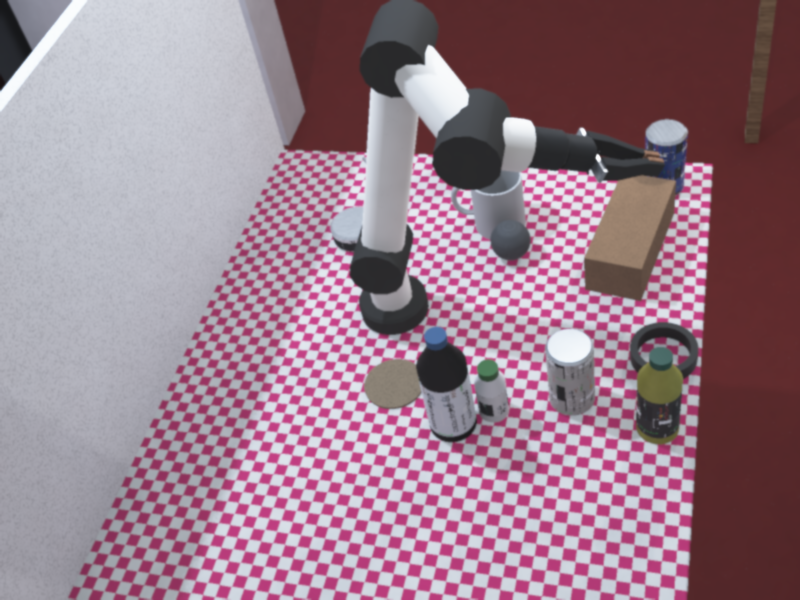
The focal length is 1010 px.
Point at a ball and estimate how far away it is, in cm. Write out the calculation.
Position in the image: (510, 240)
Edge pixels: (496, 226), (524, 254)
Size in pixels = √((524 − 496)² + (254 − 226)²) = 40 px
True size ≈ 6.5 cm
Distance = focal length × true size / size in pixels = 1010 × 6.5 / 40 = 164.1 cm
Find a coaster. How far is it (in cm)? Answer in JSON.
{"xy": [393, 384], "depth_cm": 153.2}
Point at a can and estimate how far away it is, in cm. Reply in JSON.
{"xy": [669, 149], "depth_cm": 163.2}
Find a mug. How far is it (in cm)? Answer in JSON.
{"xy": [495, 204], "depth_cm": 165.0}
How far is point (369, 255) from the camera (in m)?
1.488
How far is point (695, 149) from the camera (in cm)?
303.4
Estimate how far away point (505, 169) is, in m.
1.233
